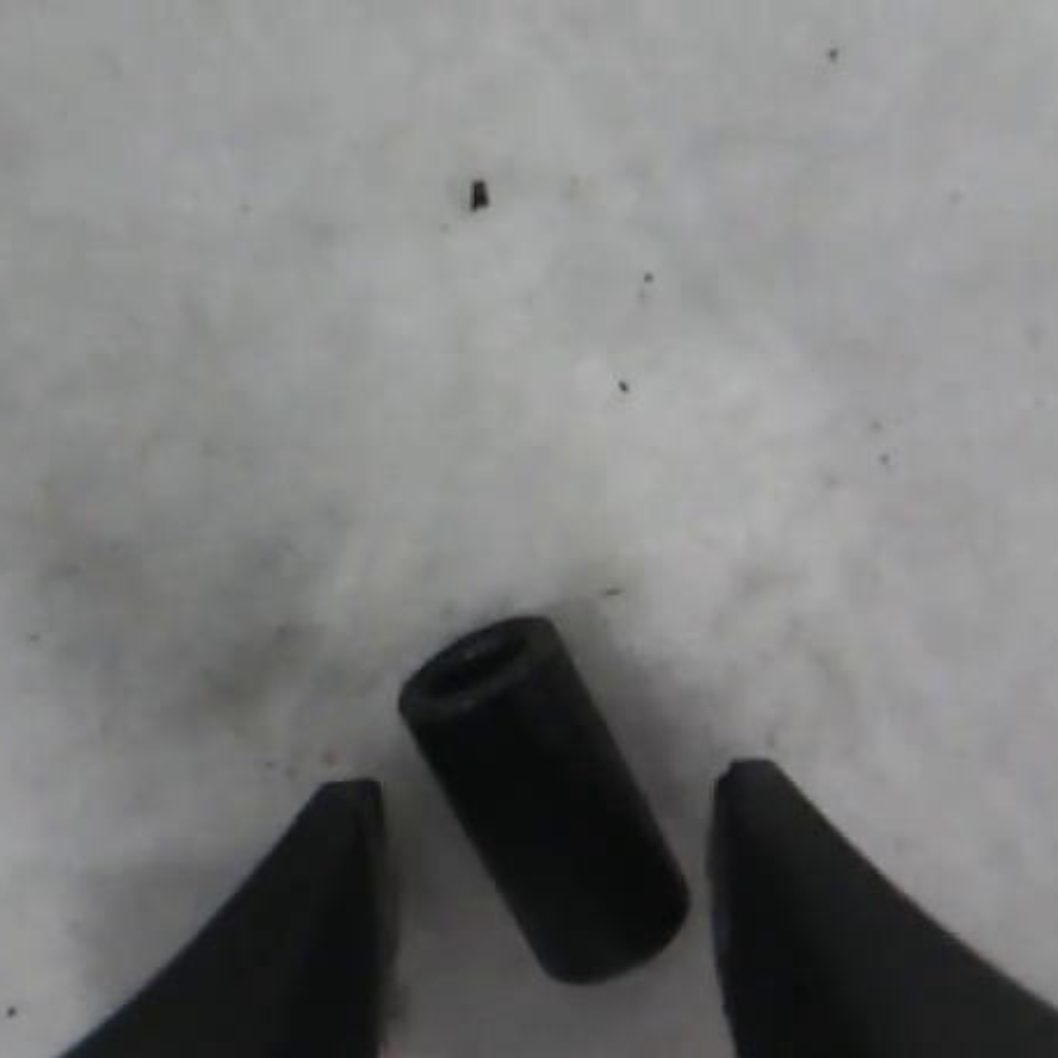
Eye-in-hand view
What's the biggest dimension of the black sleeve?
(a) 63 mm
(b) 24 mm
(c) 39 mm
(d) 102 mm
c
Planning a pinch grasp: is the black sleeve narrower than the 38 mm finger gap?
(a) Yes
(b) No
a
